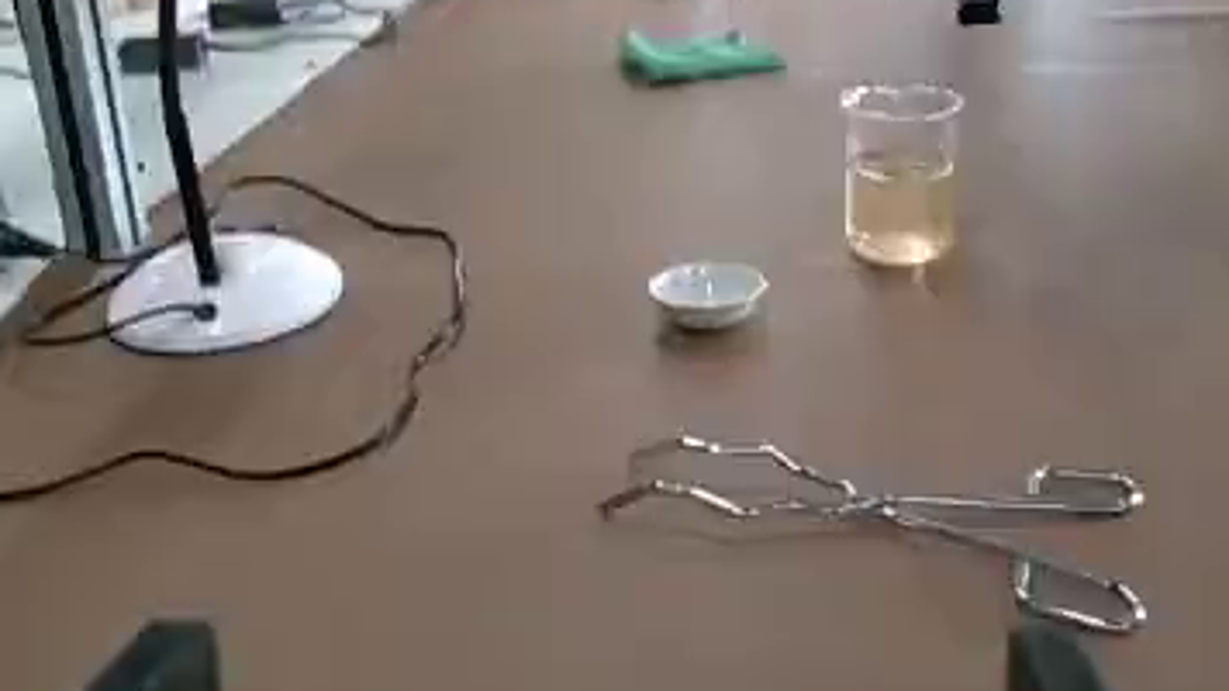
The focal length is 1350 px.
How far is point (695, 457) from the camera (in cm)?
62.9
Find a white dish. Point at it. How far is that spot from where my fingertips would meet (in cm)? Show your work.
Where the fingertips would meet: at (625, 644), depth ~ 15.6 cm
White dish: at (702, 295), depth ~ 76.0 cm
Forward = object depth - fingertip depth = 76.0 - 15.6 = 60.4 cm
Right of the fingertips ~ 1.2 cm
Down from the fingertips ~ -0.2 cm
Distance = sqrt(forward**2 + right**2 + down**2) = sqrt(60.4**2 + 1.2**2 + (-0.2)**2) = 60.4 cm
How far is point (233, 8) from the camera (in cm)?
163.0
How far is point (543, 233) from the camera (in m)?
0.910
